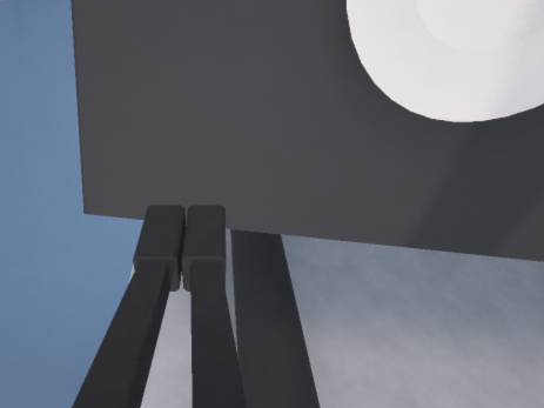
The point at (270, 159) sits 4.1 in from the gripper's fingertips.
